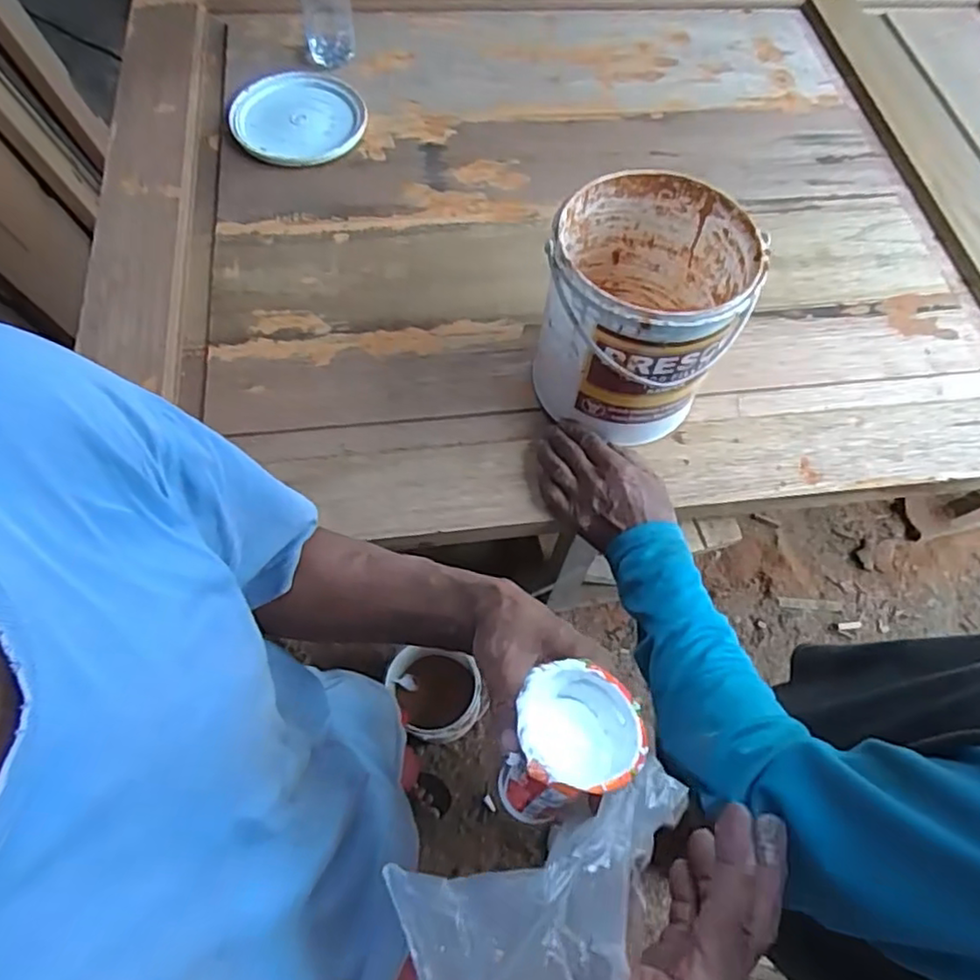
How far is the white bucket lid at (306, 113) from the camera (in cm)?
86.4
